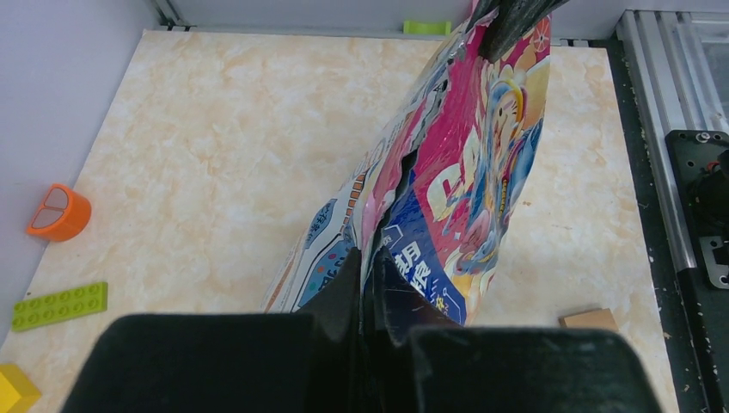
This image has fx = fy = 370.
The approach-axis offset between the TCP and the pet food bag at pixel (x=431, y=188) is 21 millimetres.
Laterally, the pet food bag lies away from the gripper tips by 25 millimetres to the right.
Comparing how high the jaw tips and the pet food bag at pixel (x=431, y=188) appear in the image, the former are lower.
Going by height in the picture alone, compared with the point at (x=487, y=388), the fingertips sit higher.
